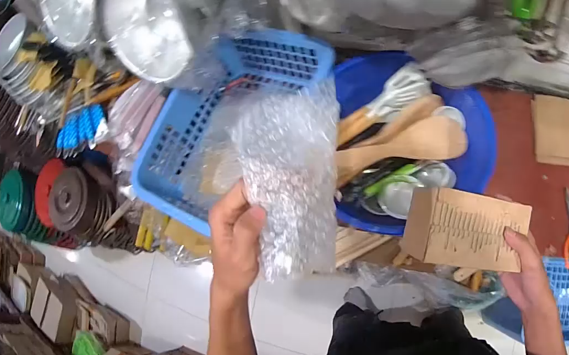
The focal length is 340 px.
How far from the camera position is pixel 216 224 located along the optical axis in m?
0.288

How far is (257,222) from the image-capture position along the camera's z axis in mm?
270

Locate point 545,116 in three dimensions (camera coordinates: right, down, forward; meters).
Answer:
(0.582, -0.129, 0.590)

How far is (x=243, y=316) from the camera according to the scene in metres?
0.348

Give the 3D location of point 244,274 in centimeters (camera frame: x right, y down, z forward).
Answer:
(-3.8, 8.2, 28.1)

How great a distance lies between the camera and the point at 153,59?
0.518m

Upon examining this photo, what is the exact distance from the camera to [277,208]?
0.887ft

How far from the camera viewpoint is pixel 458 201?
32.2 centimetres

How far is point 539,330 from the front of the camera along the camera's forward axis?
0.303m

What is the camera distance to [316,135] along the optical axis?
12.14 inches

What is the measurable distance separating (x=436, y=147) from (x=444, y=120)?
60 millimetres

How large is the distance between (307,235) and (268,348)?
56.97 inches

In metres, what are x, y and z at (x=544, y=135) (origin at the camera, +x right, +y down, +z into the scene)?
(0.565, -0.083, 0.582)

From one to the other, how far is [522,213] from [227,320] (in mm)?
347

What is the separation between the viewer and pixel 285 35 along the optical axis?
0.656 m
